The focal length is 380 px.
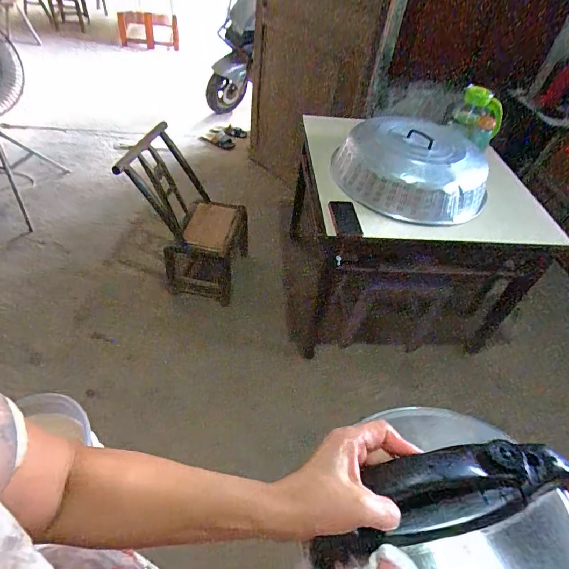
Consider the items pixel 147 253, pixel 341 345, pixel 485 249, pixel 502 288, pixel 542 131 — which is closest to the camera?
pixel 485 249

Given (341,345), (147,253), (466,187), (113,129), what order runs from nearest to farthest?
(466,187) → (341,345) → (147,253) → (113,129)

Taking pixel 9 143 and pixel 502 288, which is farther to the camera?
pixel 9 143

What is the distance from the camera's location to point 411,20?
193.7cm

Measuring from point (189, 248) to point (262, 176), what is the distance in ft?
3.589

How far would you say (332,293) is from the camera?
1.463m

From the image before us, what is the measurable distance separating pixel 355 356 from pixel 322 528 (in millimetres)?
1398

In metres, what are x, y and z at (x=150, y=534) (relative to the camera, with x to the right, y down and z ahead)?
(-0.113, 0.213, 0.322)

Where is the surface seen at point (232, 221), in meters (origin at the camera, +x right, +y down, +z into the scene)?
(-0.222, -0.268, 1.620)

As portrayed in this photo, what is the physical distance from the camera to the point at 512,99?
6.571 feet

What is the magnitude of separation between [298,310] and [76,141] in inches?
70.80

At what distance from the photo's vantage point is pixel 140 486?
32.1 centimetres

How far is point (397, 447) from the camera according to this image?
352 millimetres

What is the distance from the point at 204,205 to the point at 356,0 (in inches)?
38.55

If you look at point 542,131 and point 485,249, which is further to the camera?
point 542,131

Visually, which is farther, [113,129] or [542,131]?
[113,129]

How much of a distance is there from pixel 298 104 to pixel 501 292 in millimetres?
1432

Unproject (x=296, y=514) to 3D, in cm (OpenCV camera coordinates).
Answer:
(0.9, 18.3, 30.2)

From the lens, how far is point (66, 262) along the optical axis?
1.831m

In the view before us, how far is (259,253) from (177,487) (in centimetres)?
126.0

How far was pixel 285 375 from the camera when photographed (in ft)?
5.509

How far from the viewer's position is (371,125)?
4.059ft

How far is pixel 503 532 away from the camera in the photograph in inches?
12.91
